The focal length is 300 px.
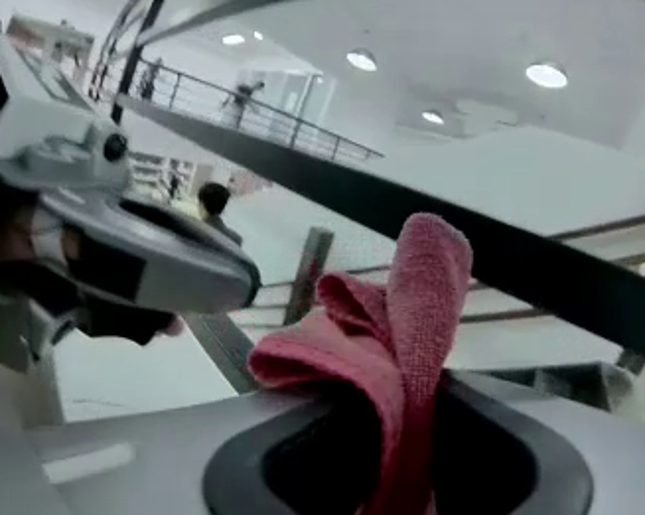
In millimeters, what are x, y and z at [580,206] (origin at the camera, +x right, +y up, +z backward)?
(1094, 208, -939)

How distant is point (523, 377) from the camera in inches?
40.57

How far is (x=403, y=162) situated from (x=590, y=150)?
1.02 metres

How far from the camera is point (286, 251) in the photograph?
2387mm

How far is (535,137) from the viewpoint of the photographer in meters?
1.07

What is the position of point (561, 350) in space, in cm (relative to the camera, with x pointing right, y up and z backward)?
(99.8, -43.9, -98.7)

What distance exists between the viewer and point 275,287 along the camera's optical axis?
2.48 meters

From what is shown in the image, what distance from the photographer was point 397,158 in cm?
165.9

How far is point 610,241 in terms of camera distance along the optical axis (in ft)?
2.78

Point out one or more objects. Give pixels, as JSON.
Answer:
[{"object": "red cloth", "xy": [419, 296]}]

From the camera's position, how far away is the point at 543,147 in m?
1.05

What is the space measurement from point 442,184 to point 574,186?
675 mm

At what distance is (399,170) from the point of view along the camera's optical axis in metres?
1.65
